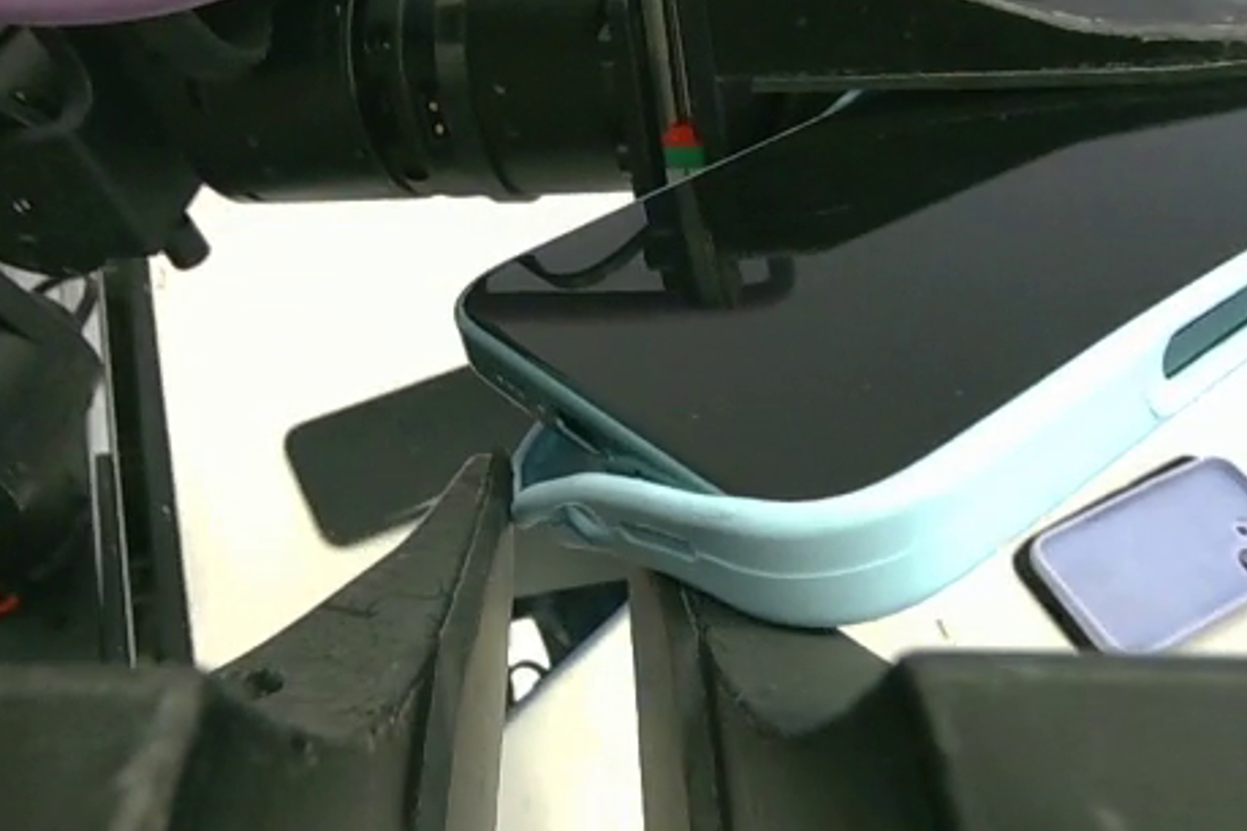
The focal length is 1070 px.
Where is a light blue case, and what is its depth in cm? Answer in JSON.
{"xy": [843, 560], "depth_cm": 8.6}
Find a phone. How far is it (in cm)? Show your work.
Pixel: (1188, 547)
Edges: (1128, 486), (1202, 631)
Size in the image = √((1202 − 1128)² + (631 − 486)²) = 163 px
Actual size ≈ 8.3 cm
Distance = focal length × actual size ÷ size in the image = 1070 × 8.3 ÷ 163 = 54.5 cm
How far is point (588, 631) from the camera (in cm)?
49.3
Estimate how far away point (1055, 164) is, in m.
0.134
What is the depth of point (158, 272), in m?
0.575
